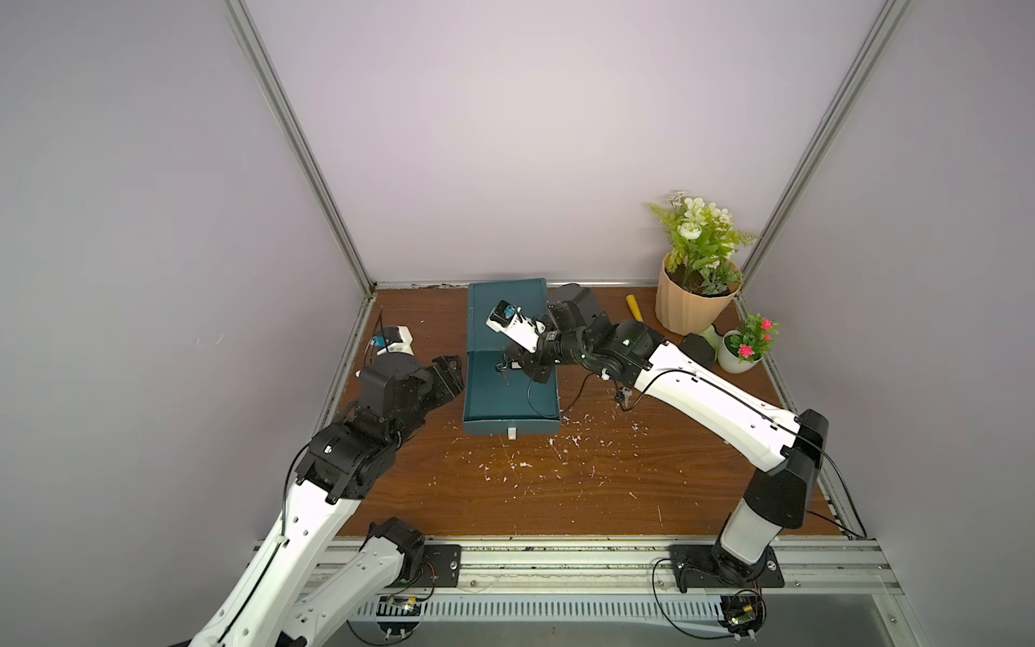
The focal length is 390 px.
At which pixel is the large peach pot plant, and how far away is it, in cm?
(699, 279), 103.1 cm
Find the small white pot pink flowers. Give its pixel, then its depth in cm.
(740, 350), 92.8 cm
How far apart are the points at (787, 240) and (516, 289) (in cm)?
75.8
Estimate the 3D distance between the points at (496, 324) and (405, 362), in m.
0.166
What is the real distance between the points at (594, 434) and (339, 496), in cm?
62.2
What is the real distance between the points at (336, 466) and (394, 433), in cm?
7.8
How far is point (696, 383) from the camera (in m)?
0.477
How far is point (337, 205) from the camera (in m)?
1.053
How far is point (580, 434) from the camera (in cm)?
92.2
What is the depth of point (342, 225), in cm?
108.1
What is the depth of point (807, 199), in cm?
98.5
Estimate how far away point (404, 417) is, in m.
0.516
